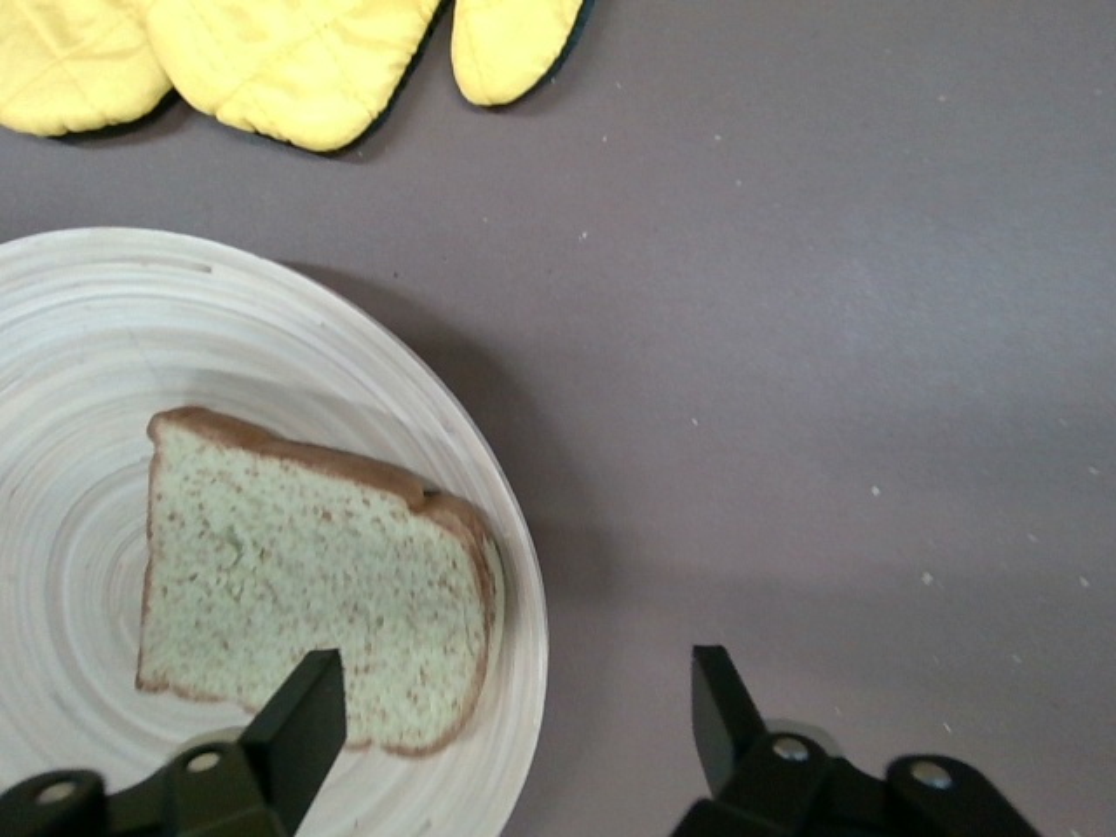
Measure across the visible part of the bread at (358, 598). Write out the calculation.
Actual size ≈ 13.9 cm
Edge pixels: (148, 542), (499, 636)
Size in the image = √((499 − 148)² + (636 − 542)²) = 363 px
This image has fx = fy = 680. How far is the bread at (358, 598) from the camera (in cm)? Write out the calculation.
Depth = focal length × actual size ÷ size in the image = 680 × 13.9 ÷ 363 = 26.0 cm
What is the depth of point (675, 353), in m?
0.27
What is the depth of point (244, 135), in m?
0.27
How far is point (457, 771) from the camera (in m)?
0.26
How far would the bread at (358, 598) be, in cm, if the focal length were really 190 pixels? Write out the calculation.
Depth = focal length × actual size ÷ size in the image = 190 × 13.9 ÷ 363 = 7.3 cm
